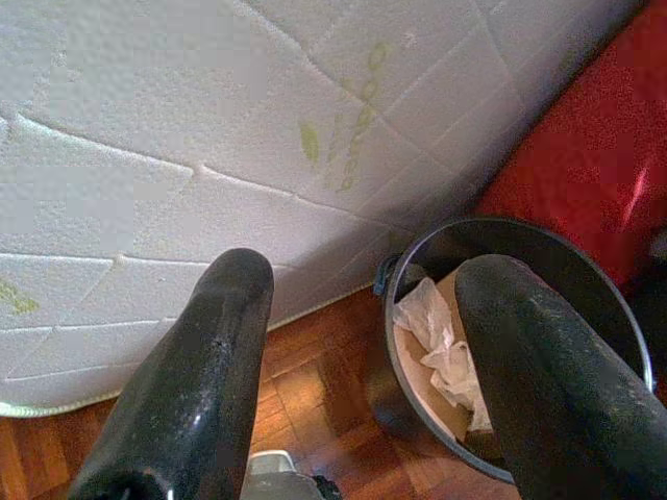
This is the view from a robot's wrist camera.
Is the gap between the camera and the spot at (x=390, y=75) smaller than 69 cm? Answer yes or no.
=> Yes.
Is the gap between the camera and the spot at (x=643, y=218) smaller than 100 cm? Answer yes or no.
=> Yes.
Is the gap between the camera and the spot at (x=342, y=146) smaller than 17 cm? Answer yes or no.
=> No.
